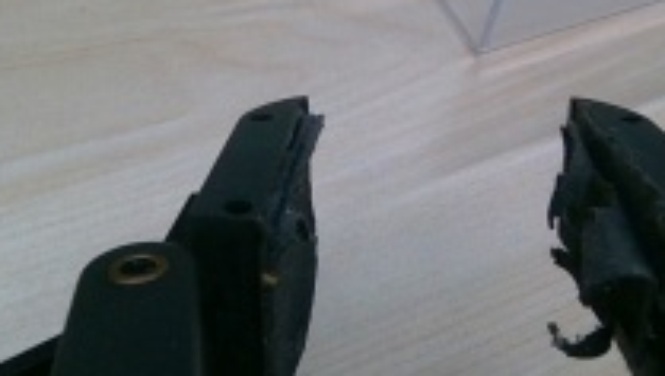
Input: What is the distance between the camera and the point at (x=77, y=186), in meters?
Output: 0.169 m.
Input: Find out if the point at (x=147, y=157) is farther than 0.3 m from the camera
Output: No.
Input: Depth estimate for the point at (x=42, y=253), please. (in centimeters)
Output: 16.1 cm.
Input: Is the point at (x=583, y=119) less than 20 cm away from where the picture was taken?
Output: Yes.
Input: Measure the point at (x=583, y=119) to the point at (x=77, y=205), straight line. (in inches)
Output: 4.7 in.
